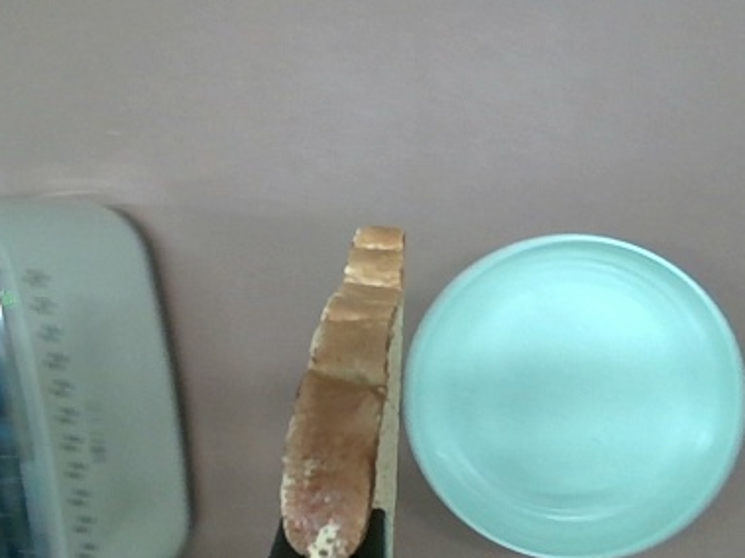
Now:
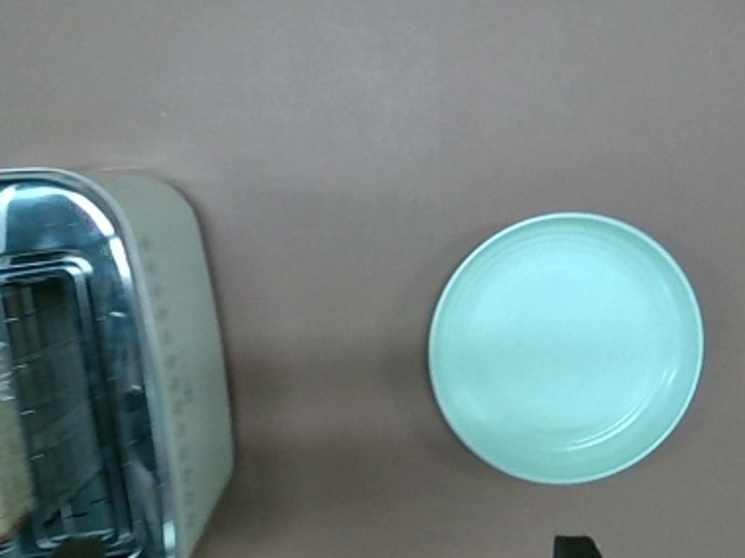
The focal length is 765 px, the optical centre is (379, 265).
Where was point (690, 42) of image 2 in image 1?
[721, 26]
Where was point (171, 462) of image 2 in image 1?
[55, 537]
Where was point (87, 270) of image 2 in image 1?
out of view
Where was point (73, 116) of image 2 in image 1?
[18, 137]
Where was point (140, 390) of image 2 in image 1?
[11, 452]
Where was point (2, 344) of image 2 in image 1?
out of view
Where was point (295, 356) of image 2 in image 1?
[260, 402]
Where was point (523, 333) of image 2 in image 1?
[522, 378]
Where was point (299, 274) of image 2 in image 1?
[262, 308]
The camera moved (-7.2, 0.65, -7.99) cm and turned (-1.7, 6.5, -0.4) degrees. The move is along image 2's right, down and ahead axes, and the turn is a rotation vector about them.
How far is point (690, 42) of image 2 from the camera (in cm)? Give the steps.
Same point in image 1: (721, 26)
Lens distortion: small
Corrected for the turn = (721, 26) rotated by (1.7, -6.5, 0.4) degrees = (626, 14)
Shift in x = 626 - 690 = -64 px
Pixels from centre = 626 - 379 = 247 px
Depth = (focal length * move right - pixels from centre * move ahead) / shift = (765 * (-7.2) - 247 * (-7.99)) / (-64) = (-5508 - (-1973.53)) / (-64) = -3534.47 / (-64) = 55.2 cm
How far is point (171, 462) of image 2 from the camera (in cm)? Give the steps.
Same point in image 1: (55, 537)
Lens distortion: small
Corrected for the turn = (55, 537) rotated by (1.7, -6.5, 0.4) degrees = (-51, 524)
Shift in x = -51 - 171 = -222 px
Pixels from centre = -51 - 379 = -430 px
Depth = (focal length * move right - pixels from centre * move ahead) / shift = (765 * (-7.2) - (-430) * (-7.99)) / (-222) = (-5508 - 3435.7) / (-222) = -8943.7 / (-222) = 40.3 cm
